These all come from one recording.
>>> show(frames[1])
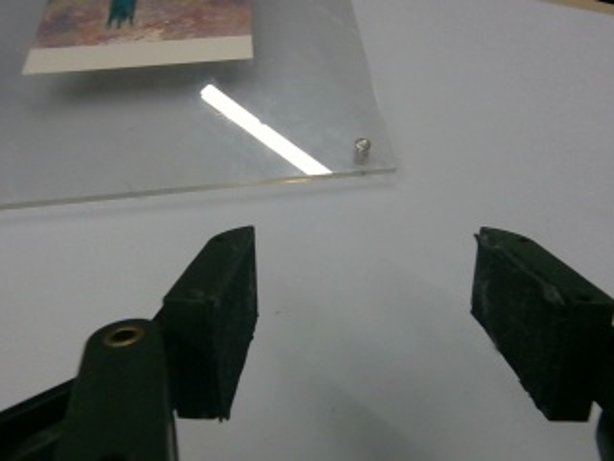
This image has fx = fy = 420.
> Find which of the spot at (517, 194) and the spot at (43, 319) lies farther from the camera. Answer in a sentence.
The spot at (517, 194) sits farther back.
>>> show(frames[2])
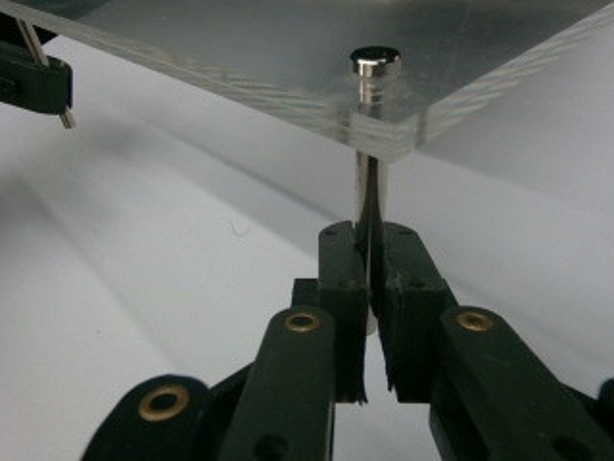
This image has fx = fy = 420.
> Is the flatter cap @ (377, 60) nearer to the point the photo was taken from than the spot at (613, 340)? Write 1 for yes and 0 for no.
1
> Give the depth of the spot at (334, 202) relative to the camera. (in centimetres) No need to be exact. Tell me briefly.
About 20cm.
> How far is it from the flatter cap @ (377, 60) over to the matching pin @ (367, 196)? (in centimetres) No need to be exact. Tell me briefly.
Roughly 3cm.
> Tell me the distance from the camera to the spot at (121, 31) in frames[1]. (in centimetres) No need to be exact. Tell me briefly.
27cm, roughly.
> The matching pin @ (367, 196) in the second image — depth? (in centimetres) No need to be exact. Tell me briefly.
About 9cm from the camera.
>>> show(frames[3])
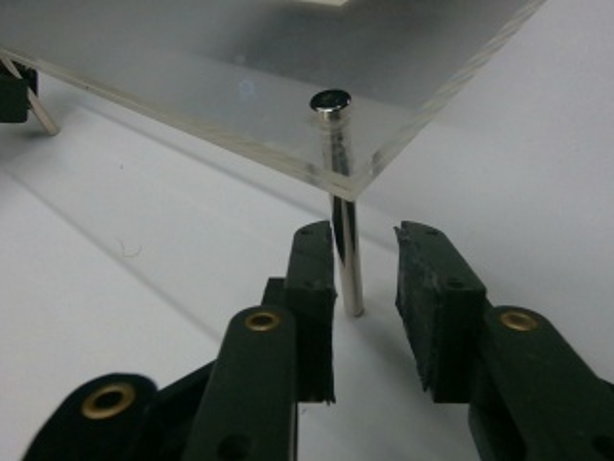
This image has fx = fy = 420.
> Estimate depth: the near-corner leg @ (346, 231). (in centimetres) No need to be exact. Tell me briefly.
Around 9cm.
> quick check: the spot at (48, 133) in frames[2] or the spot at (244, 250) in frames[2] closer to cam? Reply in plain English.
The spot at (244, 250) in frames[2], by the look of it.
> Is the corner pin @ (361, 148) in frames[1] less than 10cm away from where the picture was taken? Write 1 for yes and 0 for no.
0
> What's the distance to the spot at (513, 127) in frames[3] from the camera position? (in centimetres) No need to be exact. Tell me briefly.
Close to 15cm.
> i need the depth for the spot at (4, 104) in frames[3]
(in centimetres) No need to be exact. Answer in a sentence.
That's 22cm.
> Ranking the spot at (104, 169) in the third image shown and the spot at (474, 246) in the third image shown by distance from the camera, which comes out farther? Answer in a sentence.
I'd go with the spot at (104, 169) in the third image shown.
